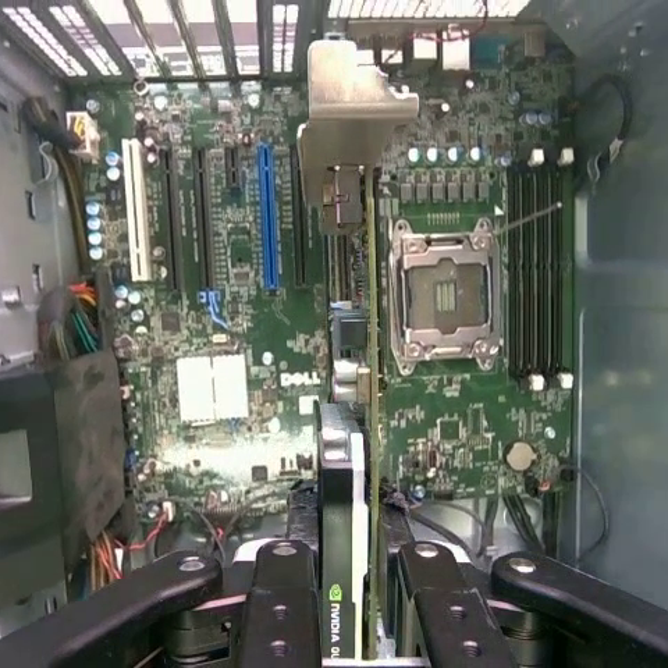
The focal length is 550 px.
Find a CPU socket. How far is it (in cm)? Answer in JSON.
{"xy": [441, 274], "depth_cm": 36.5}
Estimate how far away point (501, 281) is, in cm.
37.1
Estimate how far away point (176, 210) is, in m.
0.348
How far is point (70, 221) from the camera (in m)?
0.338
